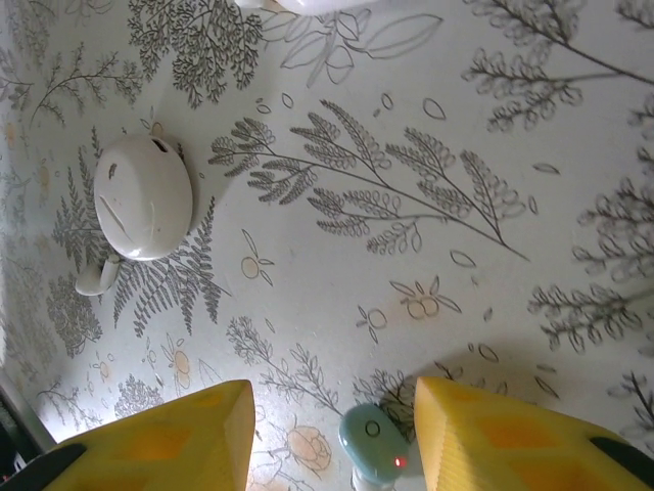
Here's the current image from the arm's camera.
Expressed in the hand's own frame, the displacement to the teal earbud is 11 mm right, 25 mm down and 7 mm forward.
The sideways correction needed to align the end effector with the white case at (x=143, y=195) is 67 mm left.
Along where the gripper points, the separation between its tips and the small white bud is 110 mm.
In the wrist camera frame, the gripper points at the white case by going up.
